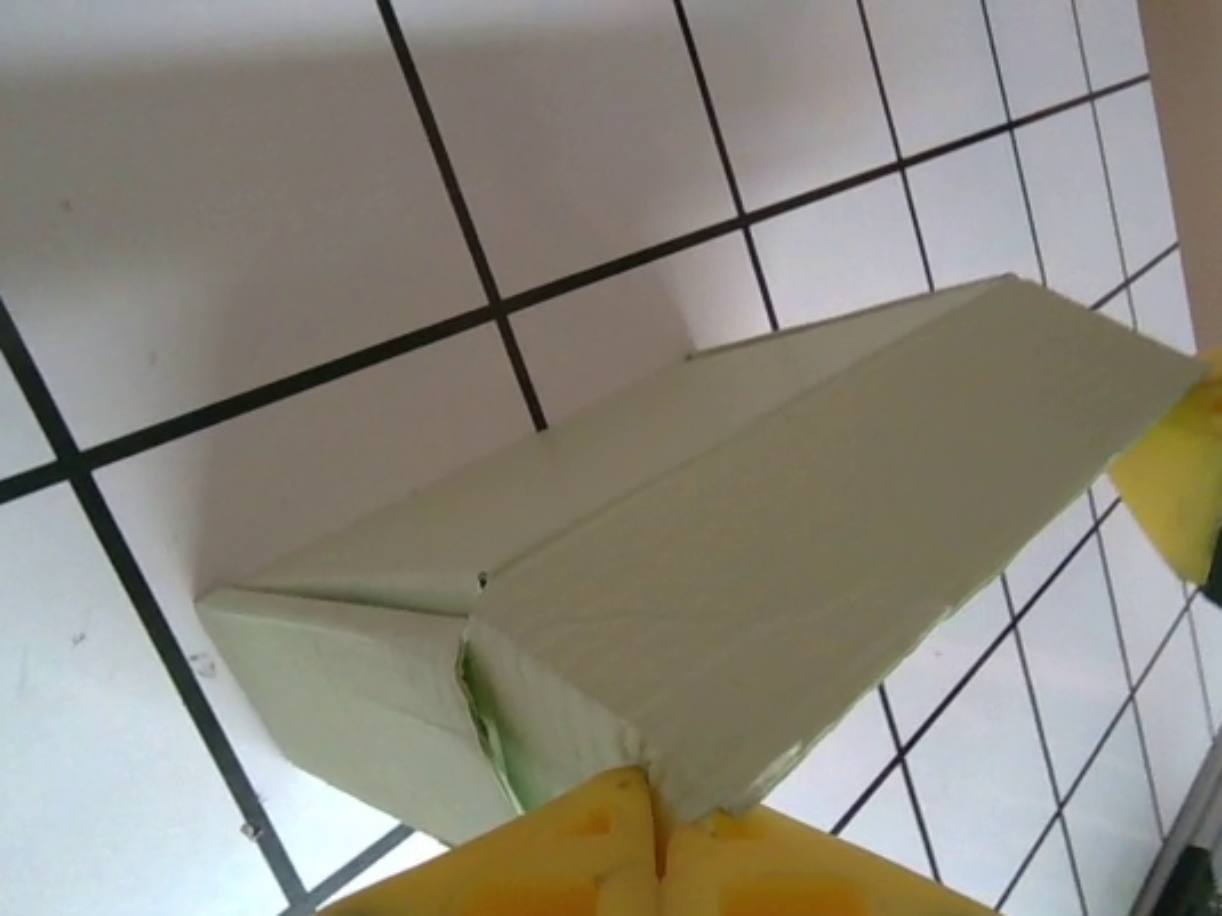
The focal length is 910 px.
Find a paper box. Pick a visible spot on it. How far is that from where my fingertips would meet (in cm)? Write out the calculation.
Where the fingertips would meet: pixel (651, 827), depth ~ 9.4 cm
Paper box: pixel (674, 579), depth ~ 11.0 cm
Forward = object depth - fingertip depth = 11.0 - 9.4 = 1.6 cm
Right of the fingertips ~ 0.3 cm
Down from the fingertips ~ -2.4 cm
Total distance = sqrt(forward**2 + right**2 + down**2) = sqrt(1.6**2 + 0.3**2 + (-2.4)**2) = 2.9 cm
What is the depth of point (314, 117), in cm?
19.4
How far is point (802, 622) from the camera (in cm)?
10.4
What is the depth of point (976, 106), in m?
0.386
